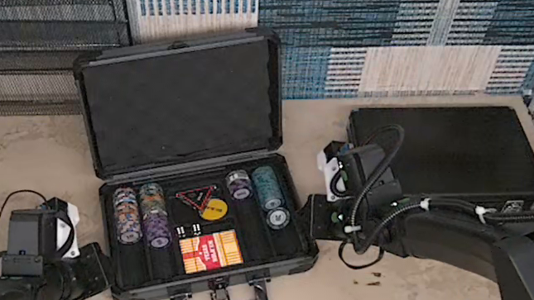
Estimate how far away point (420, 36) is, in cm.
116.6
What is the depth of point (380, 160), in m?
0.812
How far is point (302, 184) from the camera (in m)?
1.082
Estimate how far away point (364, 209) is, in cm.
80.0
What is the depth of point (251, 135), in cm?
105.3
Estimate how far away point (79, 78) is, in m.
0.948
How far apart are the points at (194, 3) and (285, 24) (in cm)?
16.9
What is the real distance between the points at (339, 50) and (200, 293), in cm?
53.7
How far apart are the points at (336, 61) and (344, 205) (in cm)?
41.3
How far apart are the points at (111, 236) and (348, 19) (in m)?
0.572
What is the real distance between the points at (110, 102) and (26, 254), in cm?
31.6
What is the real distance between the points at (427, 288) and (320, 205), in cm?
22.8
